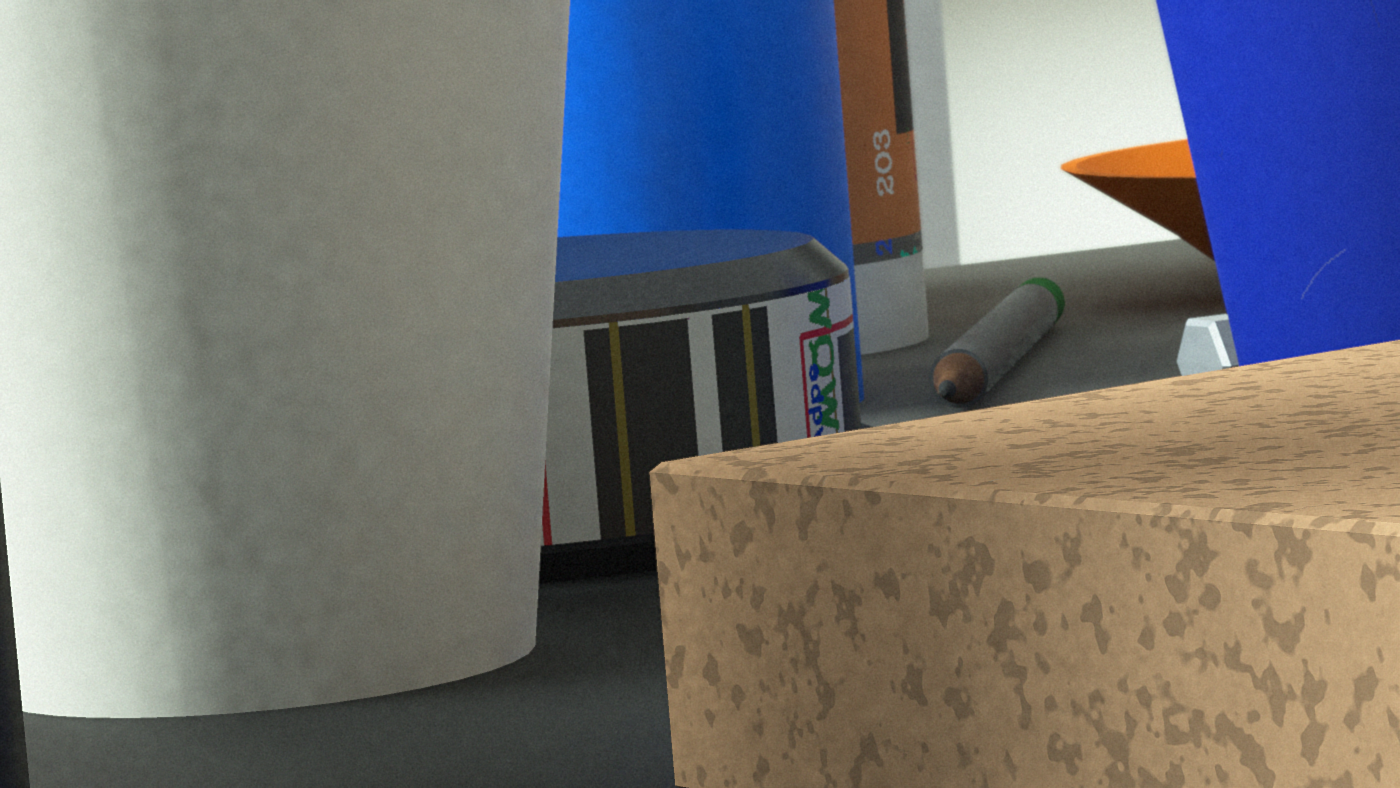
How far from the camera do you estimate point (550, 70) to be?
1.622 ft

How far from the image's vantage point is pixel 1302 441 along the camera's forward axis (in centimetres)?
39.4

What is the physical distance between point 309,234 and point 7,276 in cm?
3.1

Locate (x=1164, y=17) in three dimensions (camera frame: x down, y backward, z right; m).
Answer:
(-0.049, -0.618, 0.060)

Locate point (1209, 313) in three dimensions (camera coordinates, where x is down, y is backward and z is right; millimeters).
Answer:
(-14, -824, 88)

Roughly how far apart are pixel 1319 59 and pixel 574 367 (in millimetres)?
108

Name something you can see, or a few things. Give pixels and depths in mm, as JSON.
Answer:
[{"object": "pen", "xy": [996, 343], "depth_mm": 728}]

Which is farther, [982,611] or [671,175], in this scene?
[671,175]

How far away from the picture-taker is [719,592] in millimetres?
410

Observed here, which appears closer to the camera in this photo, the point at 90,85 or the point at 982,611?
the point at 982,611

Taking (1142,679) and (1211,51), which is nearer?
(1142,679)

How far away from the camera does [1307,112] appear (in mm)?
596

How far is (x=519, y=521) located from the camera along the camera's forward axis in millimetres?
498

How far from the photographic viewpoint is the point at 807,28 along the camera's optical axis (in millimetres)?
707

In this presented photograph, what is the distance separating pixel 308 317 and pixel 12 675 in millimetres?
96

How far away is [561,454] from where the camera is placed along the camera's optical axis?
1.809 ft

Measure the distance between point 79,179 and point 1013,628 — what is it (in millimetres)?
132

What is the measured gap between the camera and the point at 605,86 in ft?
2.268
